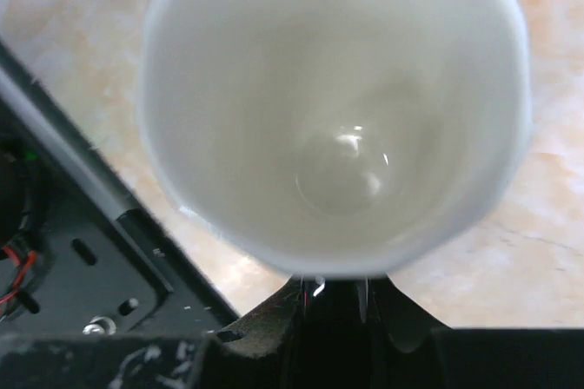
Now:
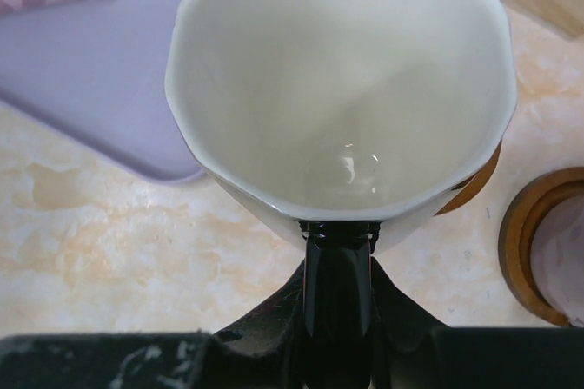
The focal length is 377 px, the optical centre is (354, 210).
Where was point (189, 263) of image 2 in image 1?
out of view
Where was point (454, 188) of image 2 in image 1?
moved
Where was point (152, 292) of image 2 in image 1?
[581, 86]
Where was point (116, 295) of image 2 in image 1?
[539, 72]
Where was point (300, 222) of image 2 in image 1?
moved
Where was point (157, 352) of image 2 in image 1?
on the gripper
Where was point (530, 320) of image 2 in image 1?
out of view
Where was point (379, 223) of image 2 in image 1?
moved
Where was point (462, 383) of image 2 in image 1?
on the gripper
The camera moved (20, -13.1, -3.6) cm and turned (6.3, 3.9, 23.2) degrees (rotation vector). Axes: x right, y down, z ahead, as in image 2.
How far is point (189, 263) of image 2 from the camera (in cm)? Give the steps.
Same point in image 1: out of view, so can't triangulate
Estimated depth ≈ 23.9 cm
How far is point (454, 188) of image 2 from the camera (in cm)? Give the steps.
Same point in image 1: it moved, so can't triangulate
Estimated depth ≈ 9.2 cm
